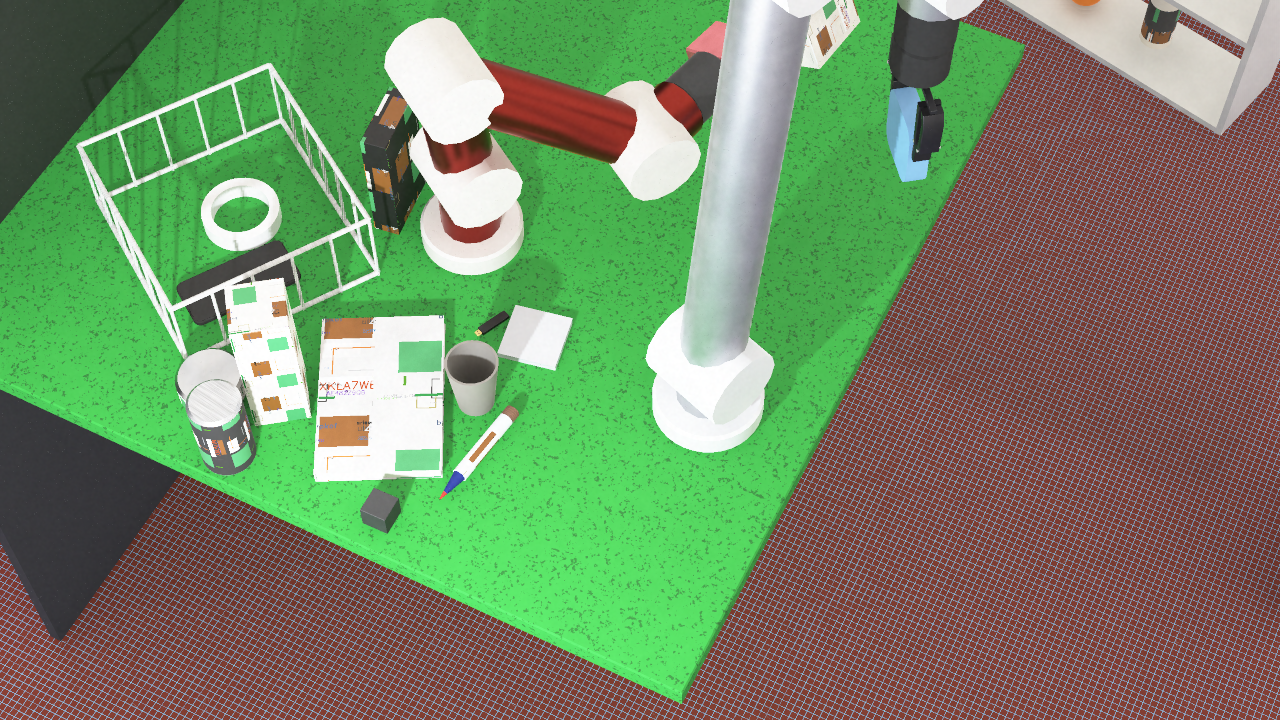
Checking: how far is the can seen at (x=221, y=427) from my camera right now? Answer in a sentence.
By my estimate, the can seen at (x=221, y=427) is 8.1ft from the camera.

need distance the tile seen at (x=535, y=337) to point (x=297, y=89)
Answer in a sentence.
The straight-line distance between the tile seen at (x=535, y=337) and point (x=297, y=89) is 1.7ft.

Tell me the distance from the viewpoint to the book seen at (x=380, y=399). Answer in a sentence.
Along the camera's viewing axis, the book seen at (x=380, y=399) is 8.5ft out.

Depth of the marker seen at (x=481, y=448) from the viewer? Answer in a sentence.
From where the picture was taken, the marker seen at (x=481, y=448) is about 8.4ft away.

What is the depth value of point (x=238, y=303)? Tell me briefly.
In camera coordinates, point (x=238, y=303) has a depth of 8.1ft.

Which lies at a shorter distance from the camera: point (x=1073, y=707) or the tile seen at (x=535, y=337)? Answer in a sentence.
Between point (x=1073, y=707) and the tile seen at (x=535, y=337), the one closer to the camera is the tile seen at (x=535, y=337).

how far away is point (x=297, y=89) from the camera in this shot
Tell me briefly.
Point (x=297, y=89) is at a depth of 9.5ft.

